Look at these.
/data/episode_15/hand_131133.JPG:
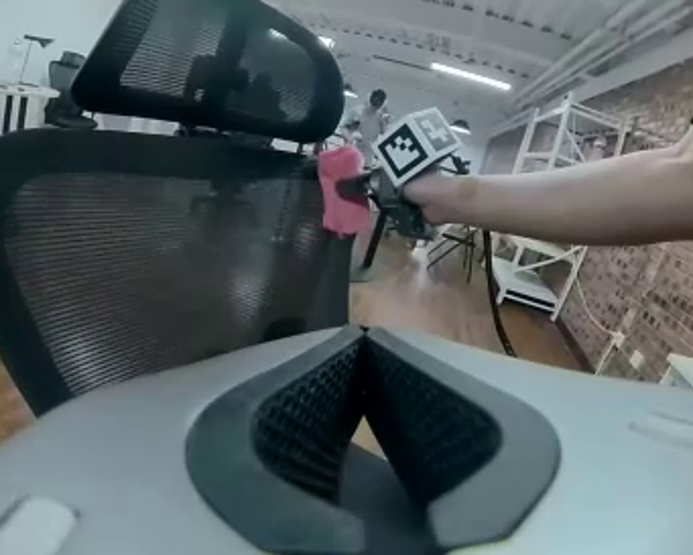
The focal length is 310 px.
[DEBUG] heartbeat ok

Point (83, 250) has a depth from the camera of 22.4 centimeters.
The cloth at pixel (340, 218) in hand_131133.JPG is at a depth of 47.9 centimeters.
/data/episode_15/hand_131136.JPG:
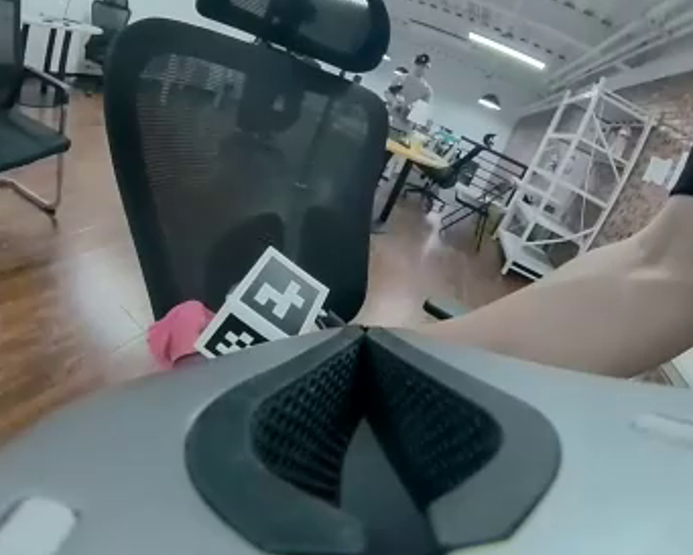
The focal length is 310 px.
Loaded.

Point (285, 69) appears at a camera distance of 37.3 centimeters.
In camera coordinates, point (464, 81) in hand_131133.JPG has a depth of 385.9 centimeters.
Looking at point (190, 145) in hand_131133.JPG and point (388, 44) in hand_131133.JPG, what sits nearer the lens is point (190, 145) in hand_131133.JPG.
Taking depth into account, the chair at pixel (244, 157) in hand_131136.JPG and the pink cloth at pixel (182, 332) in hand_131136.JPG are 22.8 centimeters apart.
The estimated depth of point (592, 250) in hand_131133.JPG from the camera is 215.2 centimeters.
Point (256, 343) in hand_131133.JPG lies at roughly 39.5 centimeters from the camera.
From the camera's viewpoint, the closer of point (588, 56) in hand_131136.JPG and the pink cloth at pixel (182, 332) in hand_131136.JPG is the pink cloth at pixel (182, 332) in hand_131136.JPG.
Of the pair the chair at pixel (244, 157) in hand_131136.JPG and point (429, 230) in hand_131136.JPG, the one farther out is point (429, 230) in hand_131136.JPG.
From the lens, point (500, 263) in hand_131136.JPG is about 290.2 centimeters away.
